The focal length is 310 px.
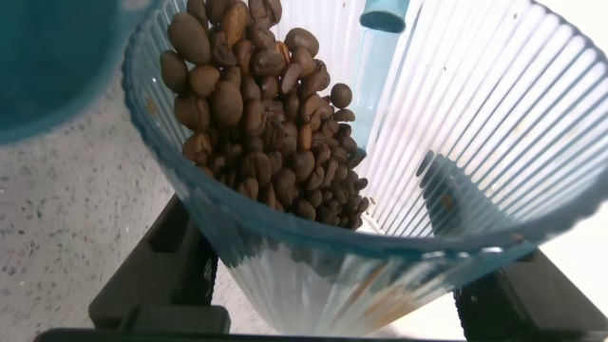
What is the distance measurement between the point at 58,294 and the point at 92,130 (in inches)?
4.26

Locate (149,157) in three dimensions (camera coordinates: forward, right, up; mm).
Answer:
(245, -121, 14)

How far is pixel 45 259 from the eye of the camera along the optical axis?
0.187 m

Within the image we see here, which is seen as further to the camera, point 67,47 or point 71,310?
point 71,310

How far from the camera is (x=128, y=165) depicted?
0.231 meters

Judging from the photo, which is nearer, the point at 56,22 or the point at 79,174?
the point at 56,22

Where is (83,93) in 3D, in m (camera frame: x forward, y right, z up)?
(0.130, -0.093, 0.034)

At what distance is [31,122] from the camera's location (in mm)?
116

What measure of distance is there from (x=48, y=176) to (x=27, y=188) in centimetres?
1.3

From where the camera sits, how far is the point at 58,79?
135mm

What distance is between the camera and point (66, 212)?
19.7 centimetres

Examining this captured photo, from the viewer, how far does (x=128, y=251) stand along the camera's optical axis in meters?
0.233

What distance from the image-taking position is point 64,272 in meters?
0.197

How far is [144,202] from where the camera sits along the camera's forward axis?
0.798 feet

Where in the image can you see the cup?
(475, 142)

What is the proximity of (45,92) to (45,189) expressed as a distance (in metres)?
0.086

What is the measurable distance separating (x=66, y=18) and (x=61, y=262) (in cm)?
14.6

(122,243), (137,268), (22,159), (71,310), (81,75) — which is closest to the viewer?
(137,268)
